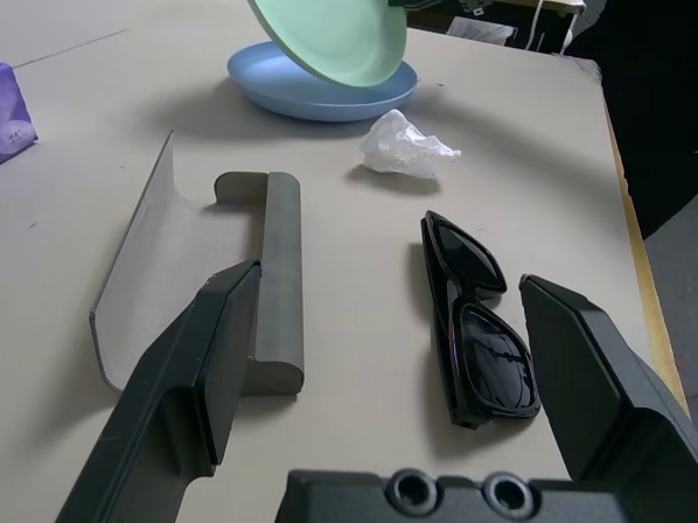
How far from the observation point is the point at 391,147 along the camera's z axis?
358 mm

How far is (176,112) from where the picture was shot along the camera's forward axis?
419 mm

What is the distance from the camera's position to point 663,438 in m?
0.073

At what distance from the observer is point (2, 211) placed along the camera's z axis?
11.63 inches

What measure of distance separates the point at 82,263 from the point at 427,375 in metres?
0.209

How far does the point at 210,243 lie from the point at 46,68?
13.05 inches

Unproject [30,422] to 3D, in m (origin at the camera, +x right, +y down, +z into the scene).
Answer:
(-0.138, 0.070, 0.197)

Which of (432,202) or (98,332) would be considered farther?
(432,202)

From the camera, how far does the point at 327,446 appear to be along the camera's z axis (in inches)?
8.02

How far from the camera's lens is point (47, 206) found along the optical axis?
304 millimetres

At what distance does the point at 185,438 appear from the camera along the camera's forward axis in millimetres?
81

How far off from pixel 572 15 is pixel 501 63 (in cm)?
55.8

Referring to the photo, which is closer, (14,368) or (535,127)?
(14,368)

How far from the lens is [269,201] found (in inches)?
11.38

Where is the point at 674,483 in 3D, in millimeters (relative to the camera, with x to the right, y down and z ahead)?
(51, 35, 71)

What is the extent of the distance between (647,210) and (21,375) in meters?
1.087

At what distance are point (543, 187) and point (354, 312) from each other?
0.738ft

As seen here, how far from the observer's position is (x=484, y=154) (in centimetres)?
42.4

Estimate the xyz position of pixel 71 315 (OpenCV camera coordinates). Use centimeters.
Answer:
(-14.7, 2.9, 24.2)

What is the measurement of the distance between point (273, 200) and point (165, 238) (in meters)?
0.072

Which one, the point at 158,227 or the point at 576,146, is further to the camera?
the point at 576,146

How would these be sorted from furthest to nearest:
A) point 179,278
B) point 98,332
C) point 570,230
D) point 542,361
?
point 570,230 → point 179,278 → point 98,332 → point 542,361

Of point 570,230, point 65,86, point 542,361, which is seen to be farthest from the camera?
point 65,86
